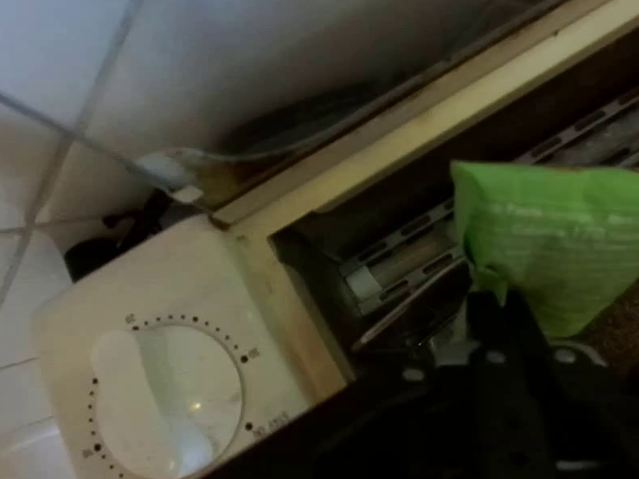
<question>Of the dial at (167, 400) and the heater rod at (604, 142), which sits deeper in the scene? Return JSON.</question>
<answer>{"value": "heater rod"}</answer>
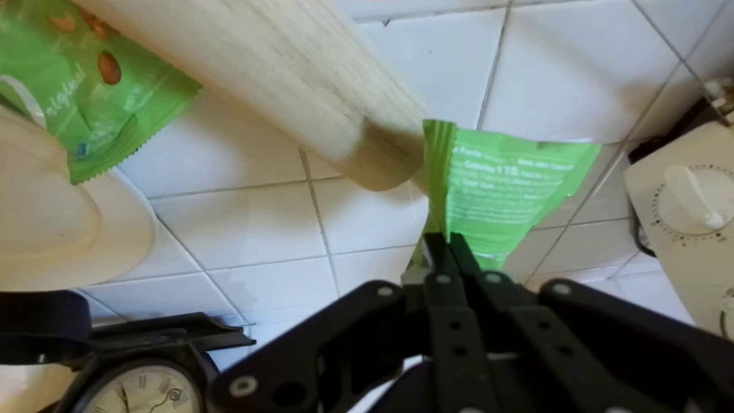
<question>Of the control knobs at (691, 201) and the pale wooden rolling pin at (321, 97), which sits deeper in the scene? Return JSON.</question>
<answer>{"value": "control knobs"}</answer>
